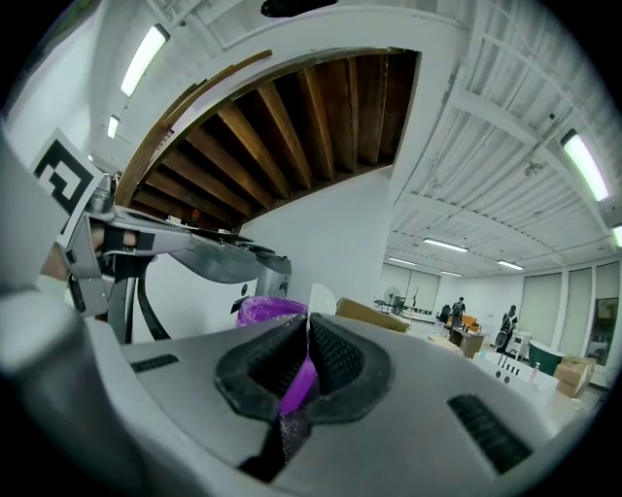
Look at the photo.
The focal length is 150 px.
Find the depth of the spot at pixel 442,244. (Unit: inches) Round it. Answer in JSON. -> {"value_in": 98}
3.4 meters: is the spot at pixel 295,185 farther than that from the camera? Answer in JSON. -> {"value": false}
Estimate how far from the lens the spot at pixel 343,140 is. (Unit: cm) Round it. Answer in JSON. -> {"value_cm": 113}
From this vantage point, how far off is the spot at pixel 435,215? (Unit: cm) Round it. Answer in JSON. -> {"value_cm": 216}
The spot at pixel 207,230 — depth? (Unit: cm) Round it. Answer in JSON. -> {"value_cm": 52}
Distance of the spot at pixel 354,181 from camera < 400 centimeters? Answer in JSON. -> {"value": true}
